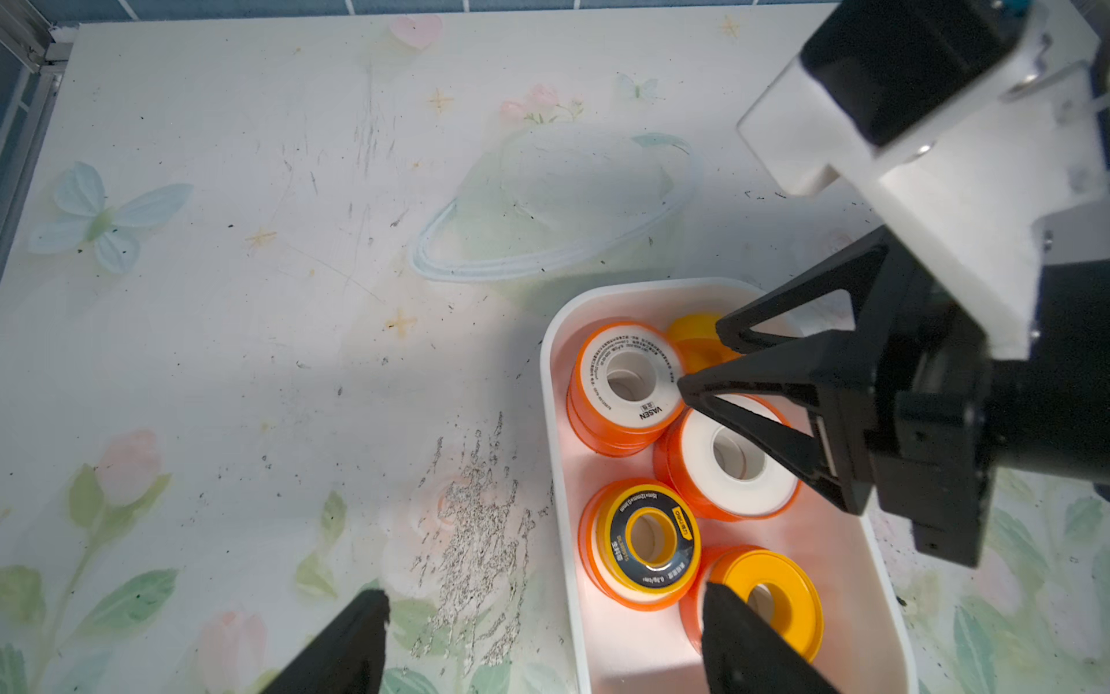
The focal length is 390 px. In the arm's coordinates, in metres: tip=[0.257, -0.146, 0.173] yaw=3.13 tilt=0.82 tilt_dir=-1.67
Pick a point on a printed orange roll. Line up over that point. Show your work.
Printed orange roll: pixel (637, 526)
Where the gripper would land: (520, 545)
Gap right in the image ~ 0.069 m
Gap up in the image ~ 0.011 m
Image right, in the arm's axes = (cos(yaw), sin(yaw)) = (cos(3.13), sin(3.13)) = (-1.000, 0.012)
Image up, in the arm's axes = (-sin(yaw), cos(yaw)) = (-0.012, -1.000)
Move = gap right * image right + gap up * image up = 0.069 * (-1.000, 0.012) + 0.011 * (-0.012, -1.000) = (-0.069, -0.010) m
Target = tip + move = (0.257, -0.146) + (-0.069, -0.010) = (0.188, -0.156) m
Distance to move = sqrt((-0.069)**2 + (-0.010)**2) = 0.070 m
Lined up before moving (within 0.02 m)? 0.070 >= 0.02, so no
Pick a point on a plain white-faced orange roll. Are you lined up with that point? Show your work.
Plain white-faced orange roll: pixel (622, 394)
Where the gripper would land: (520, 545)
Gap right in the image ~ 0.065 m
Gap up in the image ~ 0.088 m
Image right, in the arm's axes = (cos(yaw), sin(yaw)) = (cos(3.13), sin(3.13)) = (-1.000, 0.012)
Image up, in the arm's axes = (-sin(yaw), cos(yaw)) = (-0.012, -1.000)
Move = gap right * image right + gap up * image up = 0.065 * (-1.000, 0.012) + 0.088 * (-0.012, -1.000) = (-0.066, -0.087) m
Target = tip + move = (0.257, -0.146) + (-0.066, -0.087) = (0.191, -0.233) m
Distance to move = sqrt((-0.066)**2 + (-0.087)**2) = 0.109 m
Lined up (within 0.02 m)? 0.109 >= 0.02, so no
